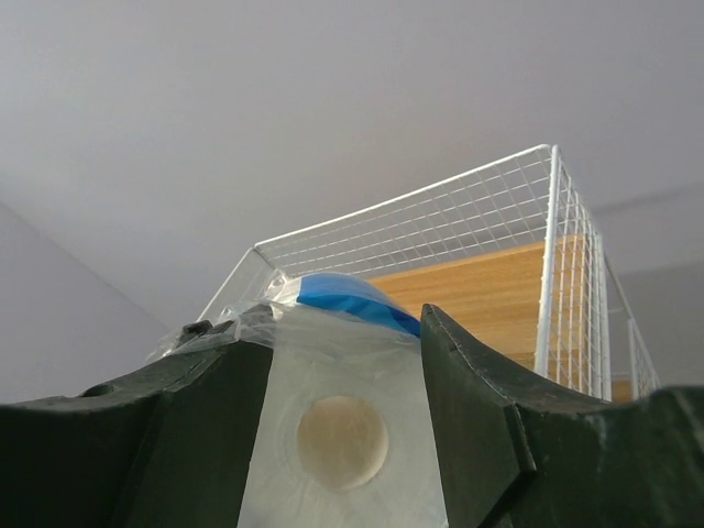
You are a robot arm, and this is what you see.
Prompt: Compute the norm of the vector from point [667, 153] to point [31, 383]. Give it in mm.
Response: about 802 millimetres

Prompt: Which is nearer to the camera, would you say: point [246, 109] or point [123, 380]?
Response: point [123, 380]

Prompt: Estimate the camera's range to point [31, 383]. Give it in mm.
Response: about 614 millimetres

